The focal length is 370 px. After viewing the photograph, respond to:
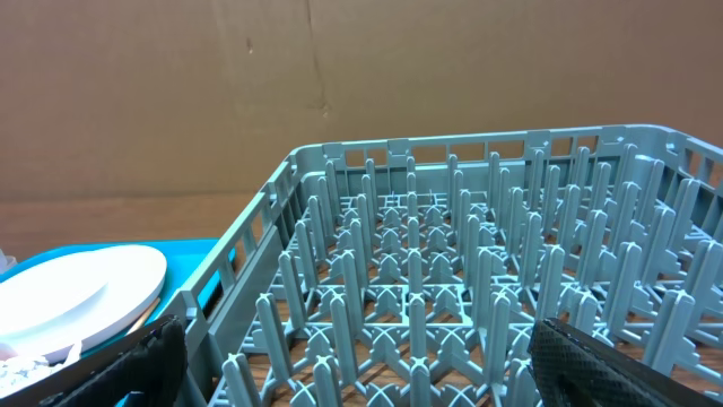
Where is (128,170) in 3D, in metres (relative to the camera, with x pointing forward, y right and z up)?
(0.683, -0.432, 0.060)

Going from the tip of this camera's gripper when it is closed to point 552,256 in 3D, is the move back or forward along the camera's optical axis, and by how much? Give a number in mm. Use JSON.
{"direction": "forward", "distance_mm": 172}

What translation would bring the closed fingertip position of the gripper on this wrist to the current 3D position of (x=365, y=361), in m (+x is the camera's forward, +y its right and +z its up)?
(0.210, 0.006, -0.098)

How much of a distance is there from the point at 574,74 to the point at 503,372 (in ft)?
1.478

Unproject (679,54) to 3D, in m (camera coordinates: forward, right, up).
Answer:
(0.492, 0.435, 0.199)

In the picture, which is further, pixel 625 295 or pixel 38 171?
pixel 38 171

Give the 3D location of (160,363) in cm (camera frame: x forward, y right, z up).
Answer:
(8.3, -4.5, -3.7)

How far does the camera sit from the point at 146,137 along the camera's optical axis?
0.649 meters

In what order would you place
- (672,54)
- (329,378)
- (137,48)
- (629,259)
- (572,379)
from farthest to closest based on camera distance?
1. (137,48)
2. (672,54)
3. (629,259)
4. (329,378)
5. (572,379)

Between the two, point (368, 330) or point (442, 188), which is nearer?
point (368, 330)

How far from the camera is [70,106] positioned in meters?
0.643

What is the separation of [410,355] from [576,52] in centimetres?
47.5

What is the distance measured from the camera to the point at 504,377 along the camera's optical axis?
26.1 cm

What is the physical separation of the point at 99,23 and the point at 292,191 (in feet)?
1.414

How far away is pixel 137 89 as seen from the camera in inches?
24.15

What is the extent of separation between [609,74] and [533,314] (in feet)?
1.293

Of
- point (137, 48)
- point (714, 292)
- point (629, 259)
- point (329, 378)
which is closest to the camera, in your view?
point (329, 378)

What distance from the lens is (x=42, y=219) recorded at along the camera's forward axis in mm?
657

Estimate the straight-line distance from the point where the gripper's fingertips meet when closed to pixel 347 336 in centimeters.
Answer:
19.0

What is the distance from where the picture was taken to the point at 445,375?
283 millimetres

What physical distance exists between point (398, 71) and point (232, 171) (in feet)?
1.100

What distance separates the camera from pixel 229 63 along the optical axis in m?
0.576

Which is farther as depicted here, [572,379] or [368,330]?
[368,330]

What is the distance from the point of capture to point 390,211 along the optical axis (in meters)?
0.499

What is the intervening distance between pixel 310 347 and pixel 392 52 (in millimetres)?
425

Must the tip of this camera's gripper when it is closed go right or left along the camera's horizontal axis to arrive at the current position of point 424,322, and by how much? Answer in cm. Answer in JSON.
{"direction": "right", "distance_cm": 5.0}

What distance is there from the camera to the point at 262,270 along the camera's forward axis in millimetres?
371
